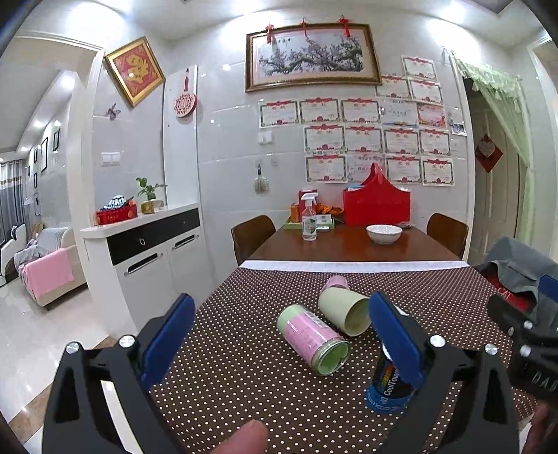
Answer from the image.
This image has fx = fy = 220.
3D dist the surface at 270,405 to the surface at 286,117 = 1591 millimetres
the surface at 256,299 z distance from camera = 553 millimetres
the surface at 304,64 z distance from camera = 1301 millimetres
the surface at 169,353 camera range = 76 millimetres
